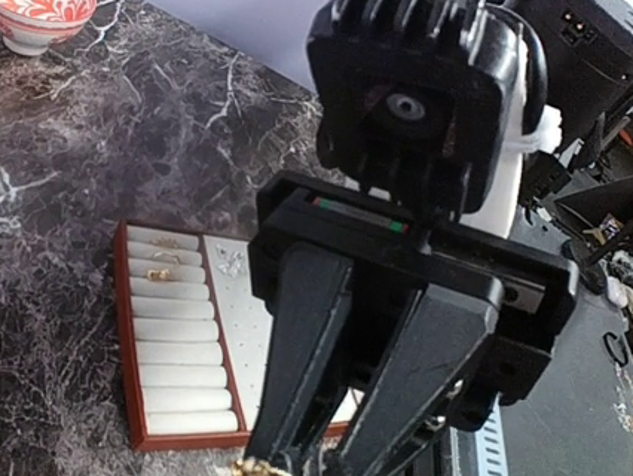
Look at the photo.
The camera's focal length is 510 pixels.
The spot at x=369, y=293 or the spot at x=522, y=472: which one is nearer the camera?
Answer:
The spot at x=369, y=293.
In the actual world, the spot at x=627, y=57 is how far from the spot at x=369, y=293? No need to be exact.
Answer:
11 cm.
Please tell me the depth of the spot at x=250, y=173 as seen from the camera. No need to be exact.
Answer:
48 cm.
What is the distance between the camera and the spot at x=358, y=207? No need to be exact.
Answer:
15 cm.
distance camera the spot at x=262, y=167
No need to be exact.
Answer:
50 cm.
